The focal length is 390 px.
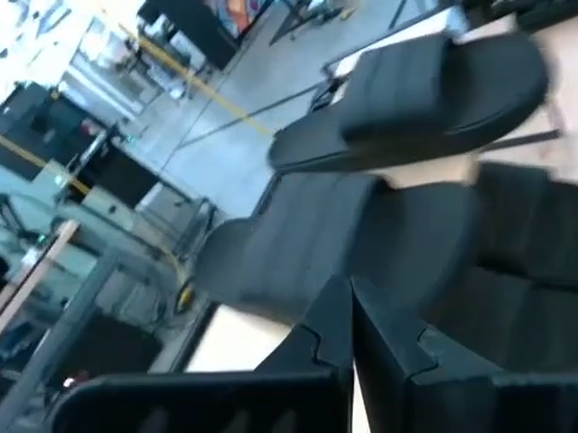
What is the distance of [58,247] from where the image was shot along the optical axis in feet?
8.698

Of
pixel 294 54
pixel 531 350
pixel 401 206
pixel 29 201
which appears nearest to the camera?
pixel 401 206

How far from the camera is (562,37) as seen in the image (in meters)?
0.463

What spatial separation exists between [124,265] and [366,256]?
3.156 m

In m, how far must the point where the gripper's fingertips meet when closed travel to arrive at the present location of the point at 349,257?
0.096

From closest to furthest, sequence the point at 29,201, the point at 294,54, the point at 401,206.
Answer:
the point at 401,206, the point at 29,201, the point at 294,54

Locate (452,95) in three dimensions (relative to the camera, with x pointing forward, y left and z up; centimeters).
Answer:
(25.0, -10.7, 8.0)

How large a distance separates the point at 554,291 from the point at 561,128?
20.7 cm

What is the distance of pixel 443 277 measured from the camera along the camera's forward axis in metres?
0.182

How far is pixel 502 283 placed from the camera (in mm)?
281

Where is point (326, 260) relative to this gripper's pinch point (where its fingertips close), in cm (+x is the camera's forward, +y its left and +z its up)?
(10.1, -0.3, -0.3)

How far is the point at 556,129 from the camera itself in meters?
0.391

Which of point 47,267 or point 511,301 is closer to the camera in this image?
point 511,301

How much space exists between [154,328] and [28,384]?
78.4 centimetres

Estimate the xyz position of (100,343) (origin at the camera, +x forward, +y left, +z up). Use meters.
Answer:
(2.551, 1.201, -0.815)

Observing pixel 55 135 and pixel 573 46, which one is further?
pixel 55 135

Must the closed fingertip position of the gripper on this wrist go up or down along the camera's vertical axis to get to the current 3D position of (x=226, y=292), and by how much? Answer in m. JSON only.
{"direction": "down", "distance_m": 0.040}

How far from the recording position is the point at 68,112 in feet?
9.595

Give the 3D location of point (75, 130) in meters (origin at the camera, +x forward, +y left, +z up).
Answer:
(2.952, 1.560, 0.629)

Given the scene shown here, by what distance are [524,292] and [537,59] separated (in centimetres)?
16.1

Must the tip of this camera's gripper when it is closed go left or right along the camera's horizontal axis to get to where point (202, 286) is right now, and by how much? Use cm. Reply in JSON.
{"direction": "left", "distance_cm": 9.0}

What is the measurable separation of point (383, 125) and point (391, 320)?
0.206m

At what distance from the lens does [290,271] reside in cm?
22.3

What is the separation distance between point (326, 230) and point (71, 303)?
9.513 ft

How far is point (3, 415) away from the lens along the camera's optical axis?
246.7cm

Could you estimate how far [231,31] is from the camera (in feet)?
19.547

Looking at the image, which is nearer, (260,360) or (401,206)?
(401,206)
